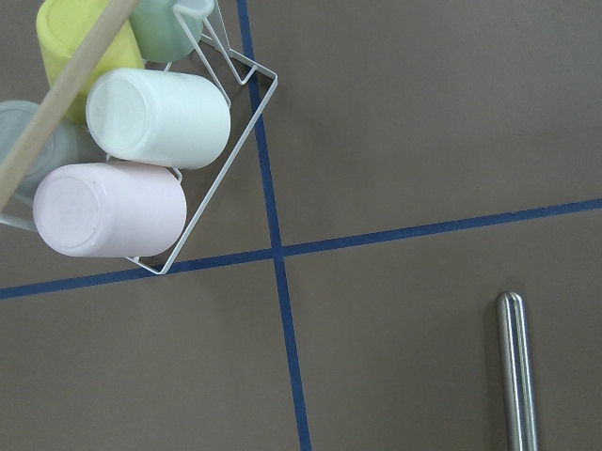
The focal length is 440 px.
Q: From where this photo was taken, how far away is the spot at column 339, row 414?
A: 16.0 in
Q: Measure the spot at column 154, row 210 to the spot at column 492, row 328, straight line.
A: 12.7 in
Q: Depth estimate for the spot at column 154, row 210, please.
A: 11.9 in
